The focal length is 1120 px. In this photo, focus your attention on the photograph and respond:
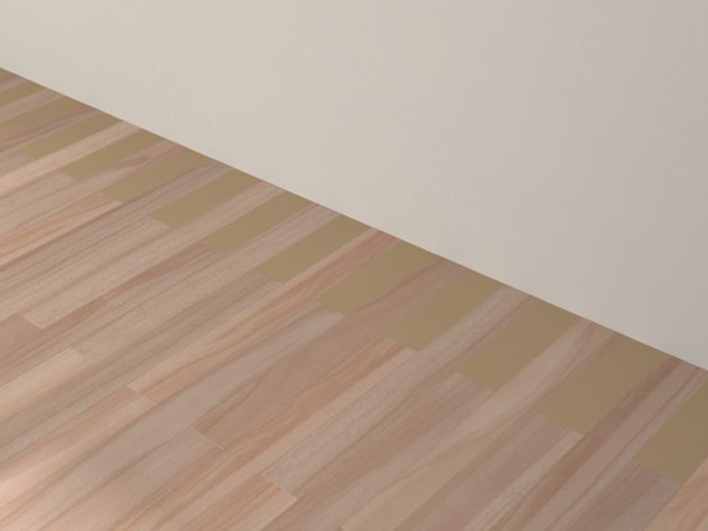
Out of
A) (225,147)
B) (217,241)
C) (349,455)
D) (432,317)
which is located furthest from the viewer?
(225,147)

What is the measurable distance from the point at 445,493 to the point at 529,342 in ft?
1.39

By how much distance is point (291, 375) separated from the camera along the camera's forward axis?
2.03 metres

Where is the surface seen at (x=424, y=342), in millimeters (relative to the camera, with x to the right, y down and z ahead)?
(129, 142, 2110)

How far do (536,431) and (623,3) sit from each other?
2.35ft

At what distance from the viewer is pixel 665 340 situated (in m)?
2.07

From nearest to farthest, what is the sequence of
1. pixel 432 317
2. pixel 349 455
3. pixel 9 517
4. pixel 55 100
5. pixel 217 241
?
1. pixel 9 517
2. pixel 349 455
3. pixel 432 317
4. pixel 217 241
5. pixel 55 100

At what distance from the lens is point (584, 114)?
6.43 ft

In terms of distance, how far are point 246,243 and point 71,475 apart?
0.74 metres

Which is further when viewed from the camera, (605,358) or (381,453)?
(605,358)

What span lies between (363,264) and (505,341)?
37 cm

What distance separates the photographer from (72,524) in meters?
1.73

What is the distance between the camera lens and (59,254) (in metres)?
2.38

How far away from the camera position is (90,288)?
2.27 m

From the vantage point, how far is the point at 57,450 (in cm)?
187

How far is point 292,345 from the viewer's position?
2.10 meters

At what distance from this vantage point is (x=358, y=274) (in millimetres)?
2301

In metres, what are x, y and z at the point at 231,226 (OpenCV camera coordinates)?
(-0.27, -0.09, 2.46)

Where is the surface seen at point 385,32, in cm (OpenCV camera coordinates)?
(6, -46, 217)

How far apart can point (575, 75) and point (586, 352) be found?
19.9 inches

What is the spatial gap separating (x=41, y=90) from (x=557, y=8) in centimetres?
171

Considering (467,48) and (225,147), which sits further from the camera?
(225,147)

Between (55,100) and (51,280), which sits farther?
(55,100)
